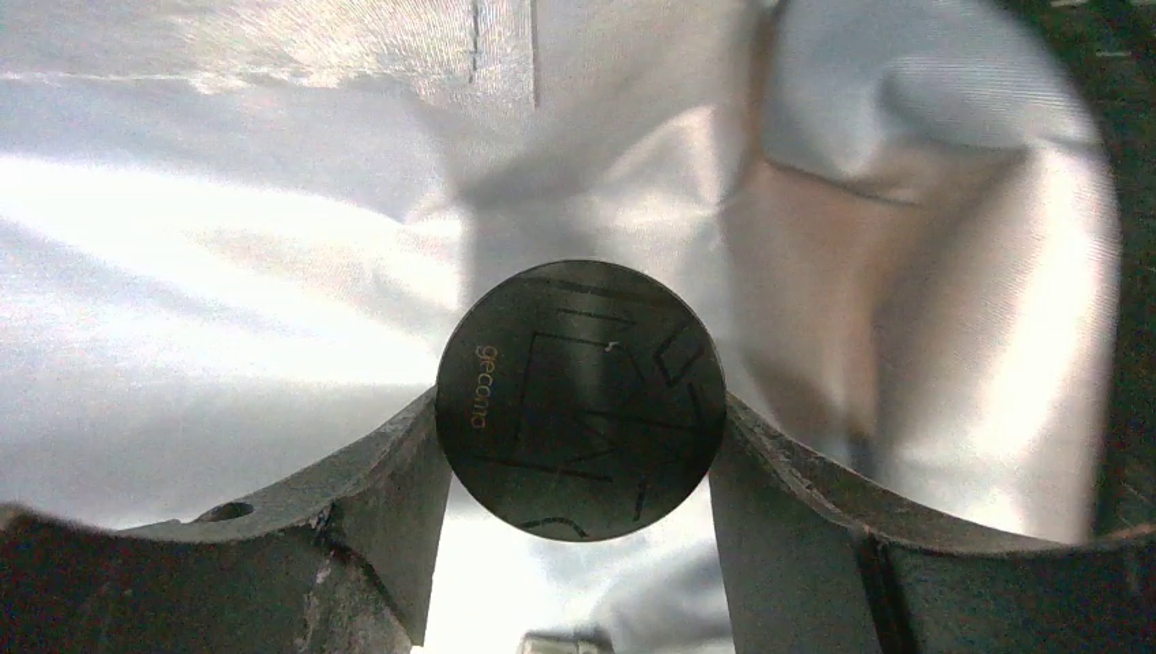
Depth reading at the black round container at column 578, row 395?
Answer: Approximately 0.122 metres
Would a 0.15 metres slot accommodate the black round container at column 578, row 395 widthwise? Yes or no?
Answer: Yes
